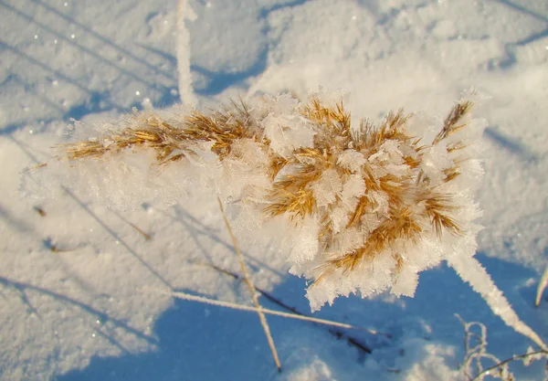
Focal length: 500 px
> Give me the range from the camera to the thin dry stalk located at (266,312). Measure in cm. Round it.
Around 30 cm
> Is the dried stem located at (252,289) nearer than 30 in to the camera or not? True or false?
True
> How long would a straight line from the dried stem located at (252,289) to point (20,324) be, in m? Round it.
Around 0.15 m
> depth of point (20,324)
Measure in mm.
Around 313 mm
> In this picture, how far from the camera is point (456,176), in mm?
Around 193 mm
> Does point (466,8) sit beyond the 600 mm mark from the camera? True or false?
False
